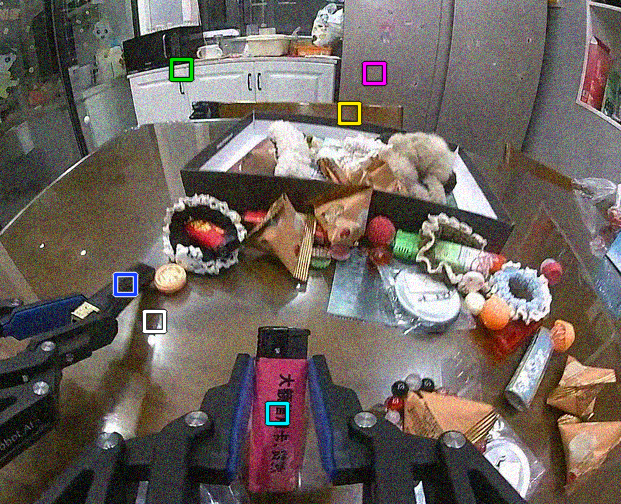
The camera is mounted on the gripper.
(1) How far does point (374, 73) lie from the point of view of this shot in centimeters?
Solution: 105.4 centimetres
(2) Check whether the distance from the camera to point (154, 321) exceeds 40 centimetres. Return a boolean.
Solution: false
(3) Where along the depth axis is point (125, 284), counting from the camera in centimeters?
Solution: 16.3 centimetres
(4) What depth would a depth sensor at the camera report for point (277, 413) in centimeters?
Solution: 10.2 centimetres
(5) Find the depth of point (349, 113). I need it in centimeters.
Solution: 58.8 centimetres
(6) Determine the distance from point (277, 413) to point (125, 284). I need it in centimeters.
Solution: 13.0 centimetres
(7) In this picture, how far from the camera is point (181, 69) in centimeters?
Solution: 142.8 centimetres
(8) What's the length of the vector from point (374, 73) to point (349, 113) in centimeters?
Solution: 67.2 centimetres
